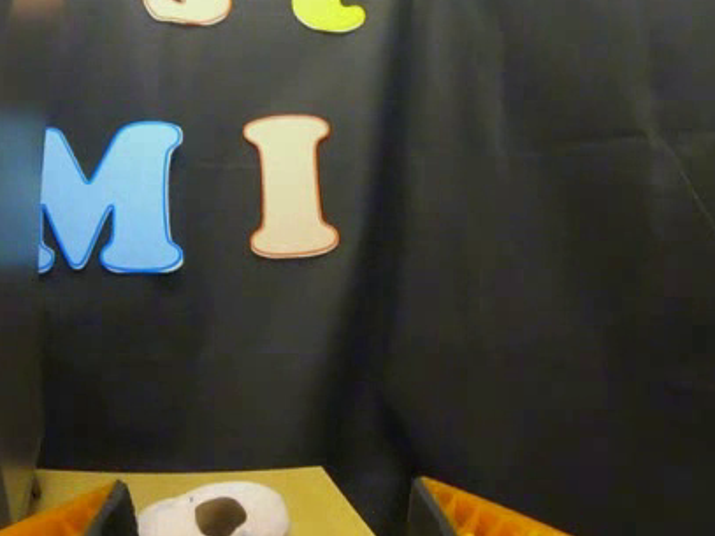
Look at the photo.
closest to lens, point x=0, y=475 or point x=76, y=440 - Point x=0, y=475.
estimated depth of point x=86, y=176 - 31 inches.
farther item, point x=130, y=187 vs point x=494, y=88 - Point x=494, y=88.
point x=642, y=364 depth from viewpoint - 26 inches.
point x=343, y=507 distance to camera - 27 inches.
